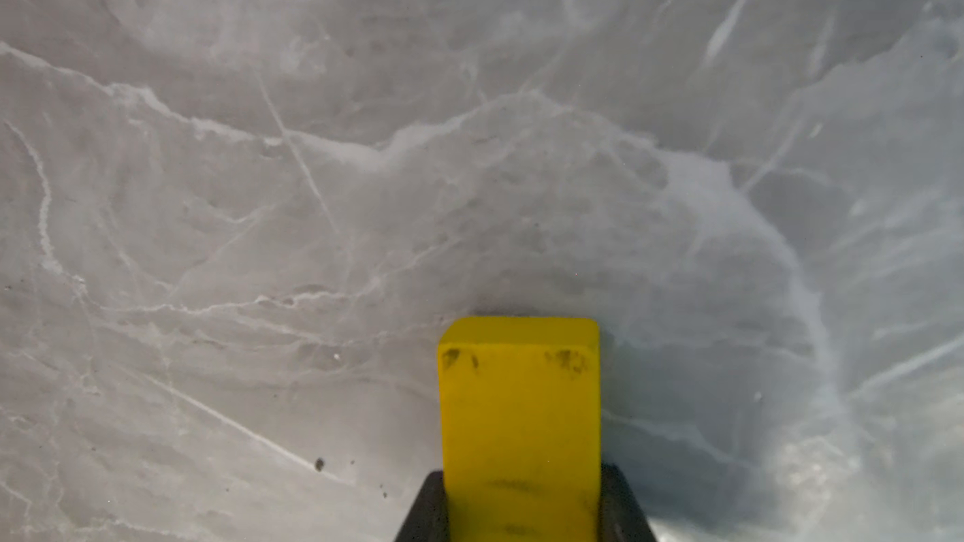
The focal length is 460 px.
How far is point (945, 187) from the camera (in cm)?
7.4
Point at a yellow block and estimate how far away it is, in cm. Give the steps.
Position in the image: (517, 368)
Edges: (444, 485), (599, 485)
Size in pixels = 599 - 444 = 155 px
True size: about 2.9 cm
Distance from the camera = focal length * true size / size in pixels = 460 * 2.9 / 155 = 8.6 cm
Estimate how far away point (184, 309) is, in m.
0.122
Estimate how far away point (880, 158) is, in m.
0.076
